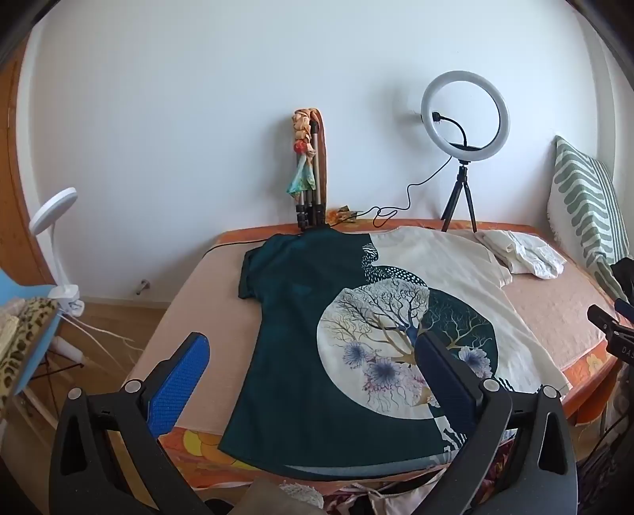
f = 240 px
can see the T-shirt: Yes.
